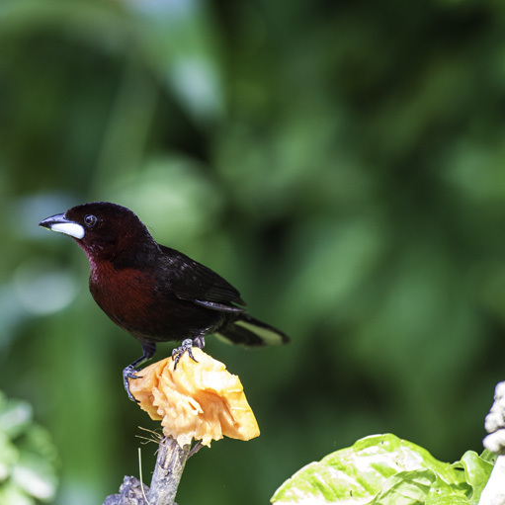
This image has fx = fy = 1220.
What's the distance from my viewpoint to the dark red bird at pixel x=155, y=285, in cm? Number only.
71.5

